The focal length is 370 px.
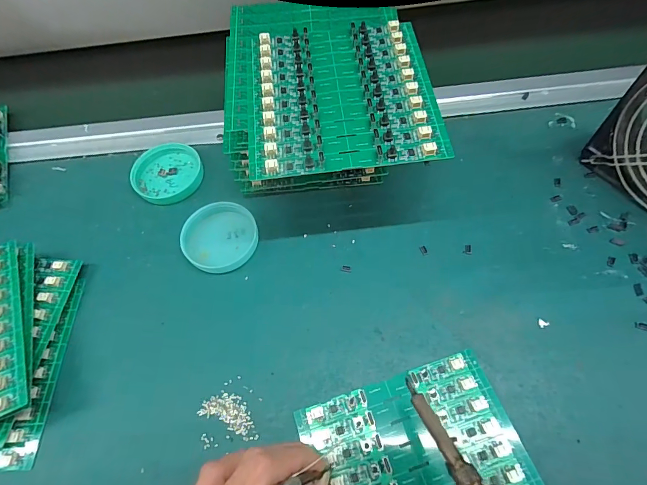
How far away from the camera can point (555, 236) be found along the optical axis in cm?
31.1

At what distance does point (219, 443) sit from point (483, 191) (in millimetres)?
298

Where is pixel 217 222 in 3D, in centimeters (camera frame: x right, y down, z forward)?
(-9.5, -1.8, 33.1)

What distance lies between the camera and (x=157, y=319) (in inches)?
11.60

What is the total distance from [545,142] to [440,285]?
0.194m

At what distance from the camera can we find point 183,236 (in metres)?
0.319

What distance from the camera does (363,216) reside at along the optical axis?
33.1 cm

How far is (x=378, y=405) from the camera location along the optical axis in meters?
0.255

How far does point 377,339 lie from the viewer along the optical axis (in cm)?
27.8

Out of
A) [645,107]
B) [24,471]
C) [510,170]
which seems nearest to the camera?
[24,471]

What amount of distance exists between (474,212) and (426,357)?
138 millimetres

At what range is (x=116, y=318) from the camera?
29.7 centimetres

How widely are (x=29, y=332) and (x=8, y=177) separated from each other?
0.198 m

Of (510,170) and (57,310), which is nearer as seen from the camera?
(57,310)

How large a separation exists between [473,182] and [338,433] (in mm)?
246

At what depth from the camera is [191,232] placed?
1.061 ft

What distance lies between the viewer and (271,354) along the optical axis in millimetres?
278

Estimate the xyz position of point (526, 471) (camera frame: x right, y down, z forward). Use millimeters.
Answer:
(126, 143, 230)

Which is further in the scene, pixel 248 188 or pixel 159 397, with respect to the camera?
pixel 248 188

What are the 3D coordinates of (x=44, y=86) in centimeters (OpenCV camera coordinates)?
(-39.1, -21.9, 51.6)

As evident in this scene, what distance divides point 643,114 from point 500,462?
0.275 meters

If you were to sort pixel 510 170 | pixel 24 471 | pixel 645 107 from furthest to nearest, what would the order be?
pixel 510 170 → pixel 645 107 → pixel 24 471
